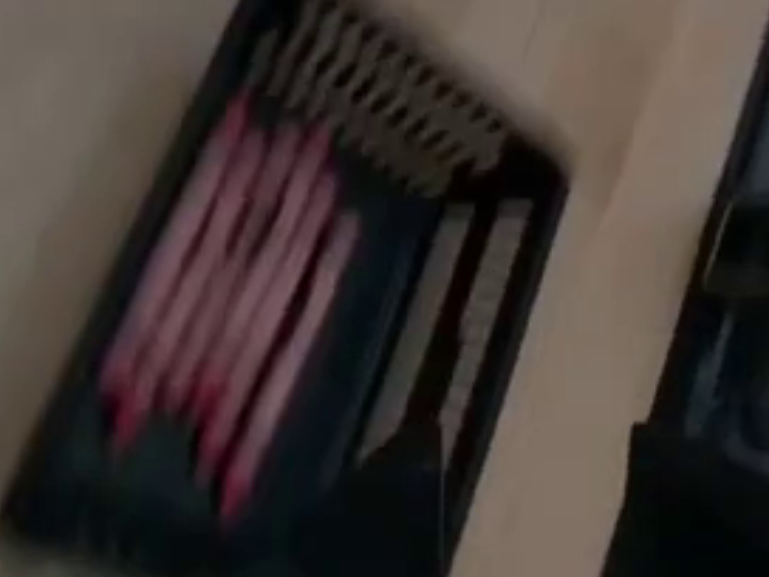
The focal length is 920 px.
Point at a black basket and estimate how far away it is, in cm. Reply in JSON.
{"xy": [411, 357], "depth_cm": 28.7}
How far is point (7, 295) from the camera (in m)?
0.23
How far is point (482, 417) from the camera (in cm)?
25.8
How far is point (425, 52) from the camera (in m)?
0.25
